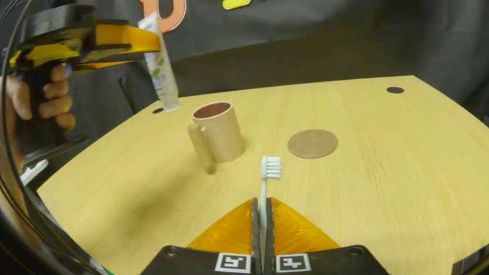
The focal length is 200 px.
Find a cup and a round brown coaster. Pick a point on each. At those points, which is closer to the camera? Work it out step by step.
Cup: at (213, 130), depth ≈ 31.7 cm
Round brown coaster: at (313, 143), depth ≈ 35.6 cm
Depths: 31.7 < 35.6
Closer: cup
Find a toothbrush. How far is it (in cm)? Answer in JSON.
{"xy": [272, 162], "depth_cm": 15.9}
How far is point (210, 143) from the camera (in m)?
0.327
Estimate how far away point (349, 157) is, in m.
0.297
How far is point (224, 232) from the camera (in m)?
0.093
